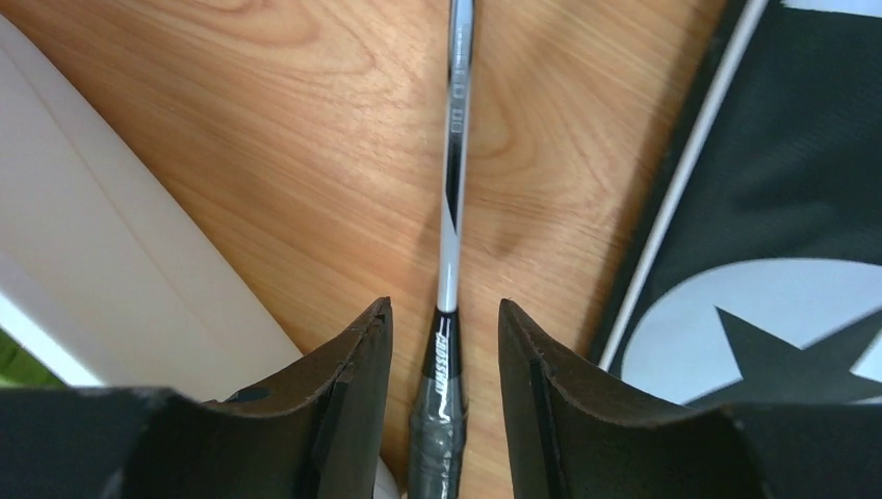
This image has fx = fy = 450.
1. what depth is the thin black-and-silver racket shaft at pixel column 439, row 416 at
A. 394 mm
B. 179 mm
B
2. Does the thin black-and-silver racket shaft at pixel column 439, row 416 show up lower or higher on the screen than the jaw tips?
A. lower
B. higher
A
